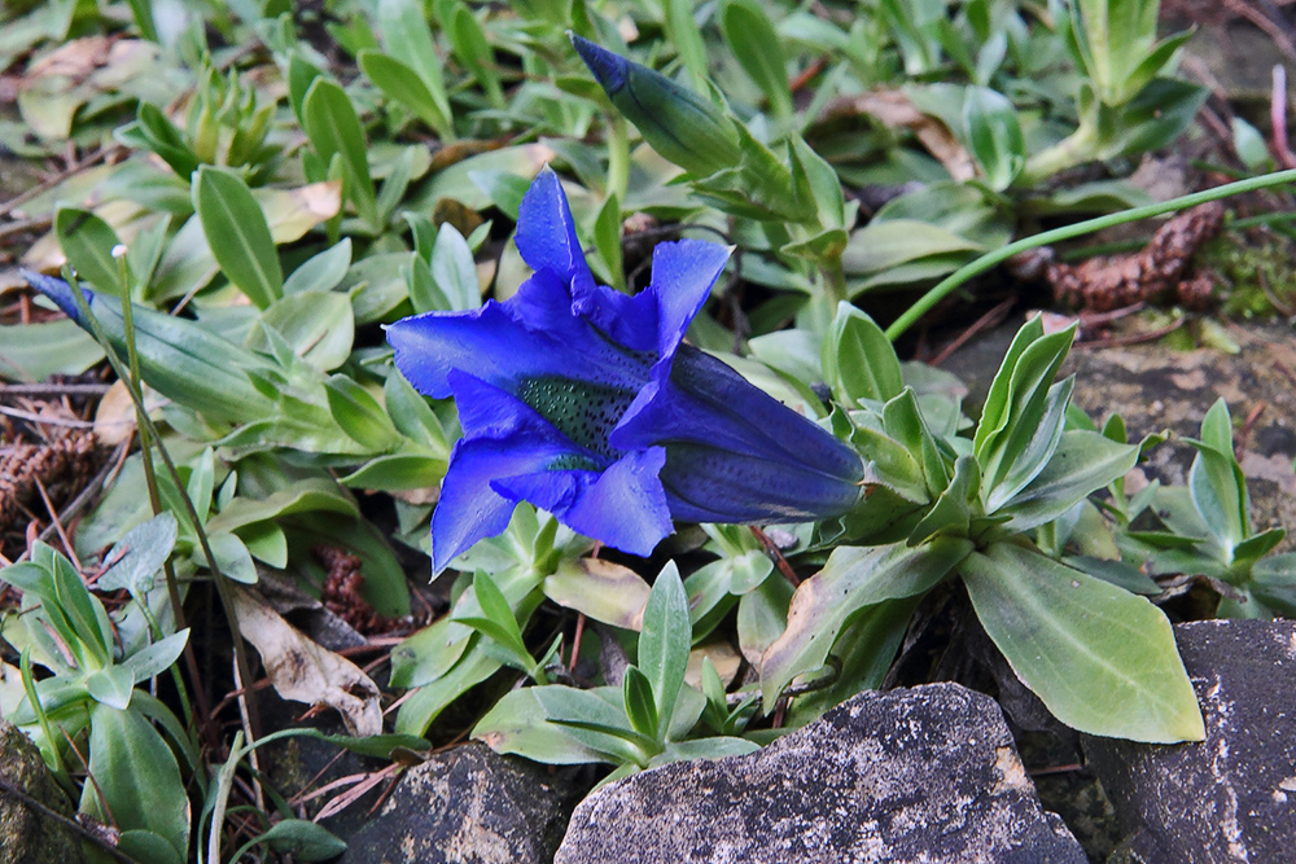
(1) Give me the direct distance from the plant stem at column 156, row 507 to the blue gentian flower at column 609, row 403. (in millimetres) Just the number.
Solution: 78
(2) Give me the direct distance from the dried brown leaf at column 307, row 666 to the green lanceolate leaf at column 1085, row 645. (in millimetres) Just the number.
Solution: 99
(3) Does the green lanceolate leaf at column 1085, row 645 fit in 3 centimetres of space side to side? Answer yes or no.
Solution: yes
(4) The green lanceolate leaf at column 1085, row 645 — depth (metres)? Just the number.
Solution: 0.177
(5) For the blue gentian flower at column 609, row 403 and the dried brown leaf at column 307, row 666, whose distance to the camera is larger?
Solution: dried brown leaf
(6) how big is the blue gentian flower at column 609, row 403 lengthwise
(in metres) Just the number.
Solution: 0.051
